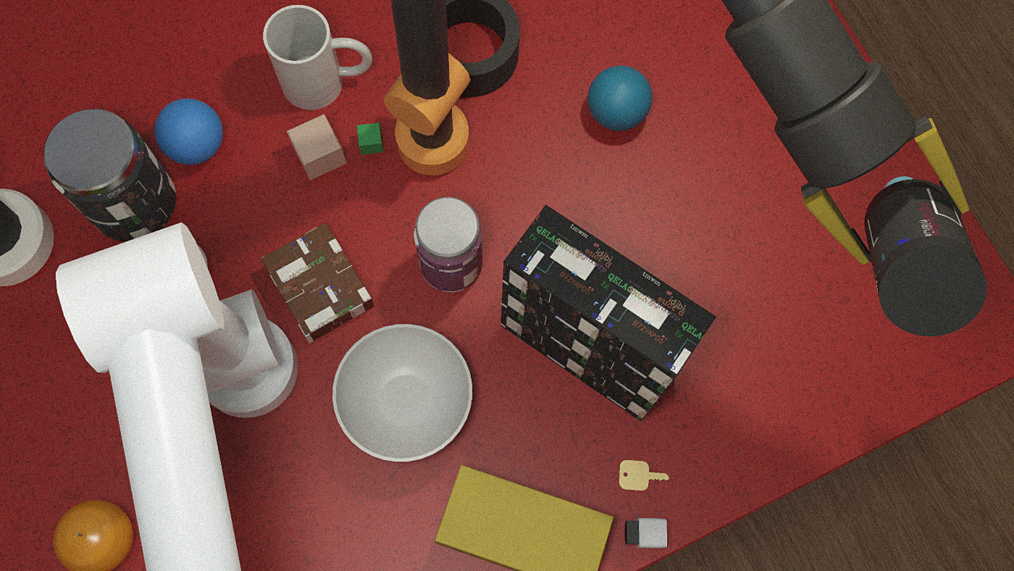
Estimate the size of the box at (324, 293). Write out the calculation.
Actual size ≈ 9.9 cm
Opposite edges: (293, 239), (342, 324)
Size in the image = √((342 − 293)² + (324 − 239)²) = 98 px
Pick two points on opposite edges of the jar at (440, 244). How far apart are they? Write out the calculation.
Actual size ≈ 6.1 cm
Opposite edges: (416, 244), (482, 244)
Size in the image = 482 − 416 = 66 px
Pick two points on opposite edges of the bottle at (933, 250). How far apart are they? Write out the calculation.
Actual size ≈ 6.1 cm
Opposite edges: (873, 271), (969, 239)
Size in the image = √((969 − 873)² + (271 − 239)²) = 101 px
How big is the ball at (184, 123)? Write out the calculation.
Actual size ≈ 6.4 cm
Opposite edges: (173, 101), (203, 161)
Size in the image = √((203 − 173)² + (161 − 101)²) = 67 px
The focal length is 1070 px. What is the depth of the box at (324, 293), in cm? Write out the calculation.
Depth = focal length × actual size / size in the image = 1070 × 9.9 / 98 = 108.1 cm
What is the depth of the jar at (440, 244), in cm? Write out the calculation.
Depth = focal length × actual size / size in the image = 1070 × 6.1 / 66 = 98.9 cm
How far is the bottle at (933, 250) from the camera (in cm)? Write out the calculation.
Depth = focal length × actual size / size in the image = 1070 × 6.1 / 101 = 64.6 cm
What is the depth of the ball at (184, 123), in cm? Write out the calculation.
Depth = focal length × actual size / size in the image = 1070 × 6.4 / 67 = 102.2 cm
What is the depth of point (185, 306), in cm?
65.0
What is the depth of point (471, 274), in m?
1.043
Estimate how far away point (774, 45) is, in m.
0.681
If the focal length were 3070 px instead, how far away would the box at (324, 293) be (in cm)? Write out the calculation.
Depth = focal length × actual size / size in the image = 3070 × 9.9 / 98 = 310.1 cm
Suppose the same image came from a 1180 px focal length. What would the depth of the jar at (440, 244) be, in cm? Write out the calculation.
Depth = focal length × actual size / size in the image = 1180 × 6.1 / 66 = 109.1 cm
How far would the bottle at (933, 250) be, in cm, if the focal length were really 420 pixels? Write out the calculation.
Depth = focal length × actual size / size in the image = 420 × 6.1 / 101 = 25.4 cm
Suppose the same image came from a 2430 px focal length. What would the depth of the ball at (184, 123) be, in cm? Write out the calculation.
Depth = focal length × actual size / size in the image = 2430 × 6.4 / 67 = 232.1 cm
